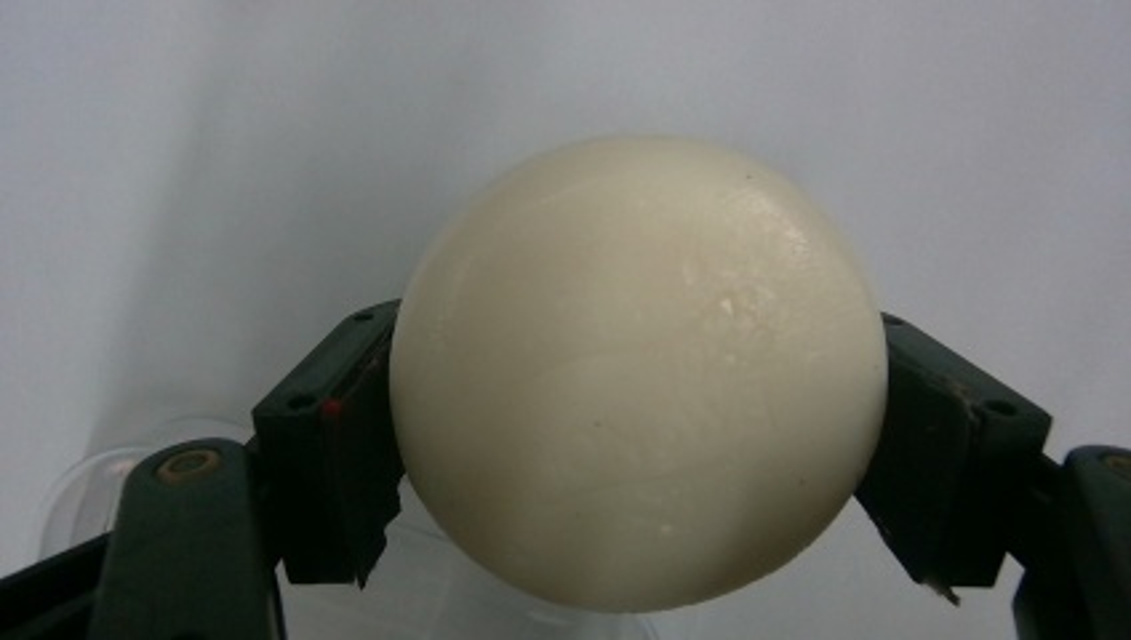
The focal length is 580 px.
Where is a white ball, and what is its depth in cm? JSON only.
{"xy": [641, 358], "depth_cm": 6.8}
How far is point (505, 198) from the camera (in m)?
0.070
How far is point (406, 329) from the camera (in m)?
0.075
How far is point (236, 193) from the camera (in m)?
0.129
